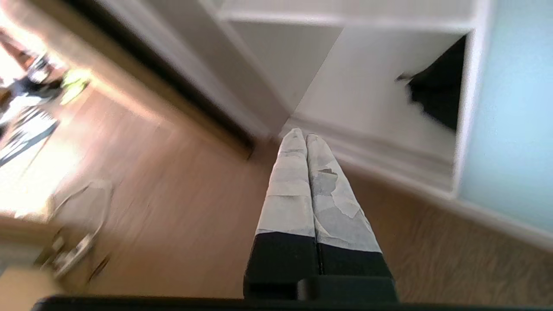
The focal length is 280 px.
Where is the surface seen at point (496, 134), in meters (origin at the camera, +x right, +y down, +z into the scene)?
(0.301, -0.029, 0.376)

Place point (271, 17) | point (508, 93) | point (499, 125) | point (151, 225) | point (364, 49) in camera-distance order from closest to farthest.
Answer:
1. point (508, 93)
2. point (499, 125)
3. point (271, 17)
4. point (364, 49)
5. point (151, 225)

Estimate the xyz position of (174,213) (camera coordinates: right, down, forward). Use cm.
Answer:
(-44.5, 24.9, 119.8)

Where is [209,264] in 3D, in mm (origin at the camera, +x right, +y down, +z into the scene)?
(-249, 397, 1015)

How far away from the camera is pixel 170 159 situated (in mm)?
1355

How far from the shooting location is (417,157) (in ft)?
2.575

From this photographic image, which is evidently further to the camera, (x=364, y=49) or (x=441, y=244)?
(x=364, y=49)

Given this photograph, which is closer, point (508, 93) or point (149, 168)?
point (508, 93)

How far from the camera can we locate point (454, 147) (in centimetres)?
74.9

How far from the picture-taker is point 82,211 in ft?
4.960

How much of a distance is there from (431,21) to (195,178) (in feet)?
3.479

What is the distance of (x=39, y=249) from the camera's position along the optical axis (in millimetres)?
1379

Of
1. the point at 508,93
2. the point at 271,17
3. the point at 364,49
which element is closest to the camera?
the point at 508,93

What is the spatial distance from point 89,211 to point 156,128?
0.577 meters

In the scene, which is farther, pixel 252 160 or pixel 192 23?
pixel 252 160

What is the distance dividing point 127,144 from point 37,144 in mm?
1163

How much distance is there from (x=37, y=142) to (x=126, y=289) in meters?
1.740

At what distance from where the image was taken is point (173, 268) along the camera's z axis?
1077 millimetres

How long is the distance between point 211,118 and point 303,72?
1.169 ft

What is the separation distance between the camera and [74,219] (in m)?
1.516

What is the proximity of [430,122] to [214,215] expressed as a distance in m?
0.824

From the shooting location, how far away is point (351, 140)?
899 millimetres

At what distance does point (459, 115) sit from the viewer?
690mm
